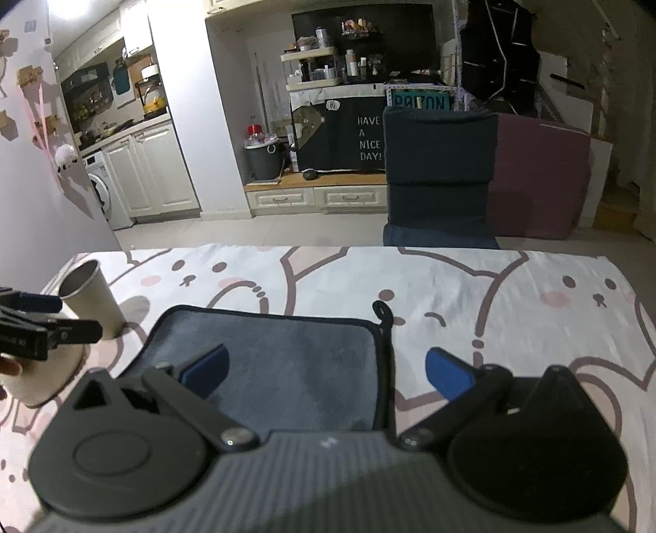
Say which is nearer to the lens: the point at (474,64) or the point at (508,321). the point at (508,321)
Say which is nearer to the lens: the point at (449,140) or the point at (282,137). the point at (449,140)
Say which is nearer to the lens: the point at (377,135) or the point at (461,321). the point at (461,321)
What is the distance between the camera and the point at (549,171)? ~1.33m
Tell me the distance between the point at (508,321) and the point at (474,64). ~1.61m
